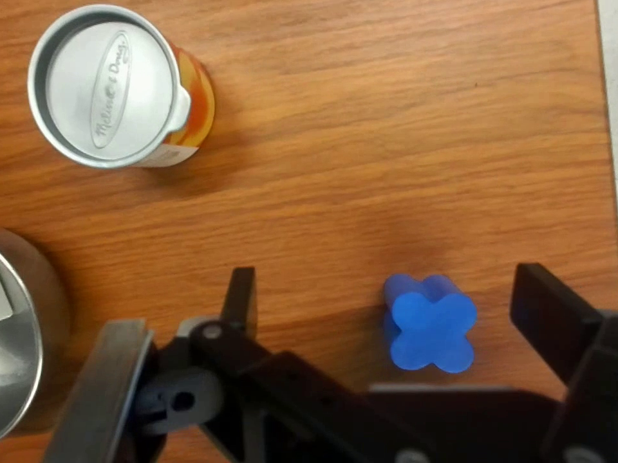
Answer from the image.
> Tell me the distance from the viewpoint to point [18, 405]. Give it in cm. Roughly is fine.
24 centimetres
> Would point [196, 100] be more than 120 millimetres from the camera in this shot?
yes
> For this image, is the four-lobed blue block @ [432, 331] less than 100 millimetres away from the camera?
no
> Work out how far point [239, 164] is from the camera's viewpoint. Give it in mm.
250 millimetres
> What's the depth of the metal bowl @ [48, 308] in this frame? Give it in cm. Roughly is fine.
23 centimetres
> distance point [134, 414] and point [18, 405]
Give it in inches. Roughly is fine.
8 inches
